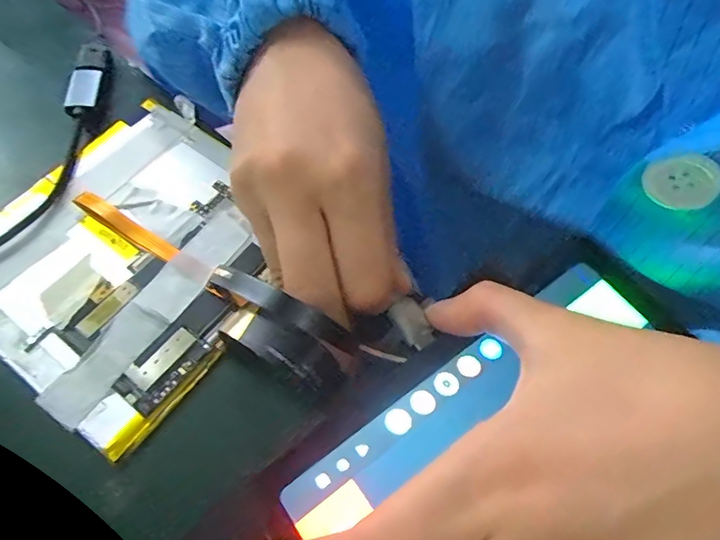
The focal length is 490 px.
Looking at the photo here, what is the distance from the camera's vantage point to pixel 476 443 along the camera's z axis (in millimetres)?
122

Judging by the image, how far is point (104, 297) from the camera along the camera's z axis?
20.0 cm

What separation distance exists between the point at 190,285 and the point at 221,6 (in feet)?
0.362

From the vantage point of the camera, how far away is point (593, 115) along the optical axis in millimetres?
168

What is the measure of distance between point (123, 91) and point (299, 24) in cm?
12.4

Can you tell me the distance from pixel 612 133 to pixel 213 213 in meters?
0.161

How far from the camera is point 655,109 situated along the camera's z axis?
147 mm

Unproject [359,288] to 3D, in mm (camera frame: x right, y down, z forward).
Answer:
(0, 6, 160)

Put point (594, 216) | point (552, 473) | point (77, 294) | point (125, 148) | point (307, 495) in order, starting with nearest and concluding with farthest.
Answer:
point (552, 473) < point (307, 495) < point (594, 216) < point (77, 294) < point (125, 148)

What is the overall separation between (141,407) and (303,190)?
101mm

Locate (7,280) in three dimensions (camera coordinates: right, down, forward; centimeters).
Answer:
(-14.7, 0.4, 20.7)

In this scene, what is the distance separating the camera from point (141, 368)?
7.32 inches

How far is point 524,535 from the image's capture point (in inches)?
4.29

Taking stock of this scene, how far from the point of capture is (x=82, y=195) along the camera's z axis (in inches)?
8.76

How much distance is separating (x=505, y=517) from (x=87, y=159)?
0.232 meters

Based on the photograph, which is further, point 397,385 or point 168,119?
point 168,119

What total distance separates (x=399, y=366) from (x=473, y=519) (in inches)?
2.44

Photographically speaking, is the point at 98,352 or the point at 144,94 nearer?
the point at 98,352

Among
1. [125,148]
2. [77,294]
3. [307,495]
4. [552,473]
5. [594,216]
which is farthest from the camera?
[125,148]

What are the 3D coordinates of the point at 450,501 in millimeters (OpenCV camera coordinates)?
(21, 54, 115)

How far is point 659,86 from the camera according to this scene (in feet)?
0.469

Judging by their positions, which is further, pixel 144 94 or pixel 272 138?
pixel 144 94

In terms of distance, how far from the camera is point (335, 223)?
157 millimetres
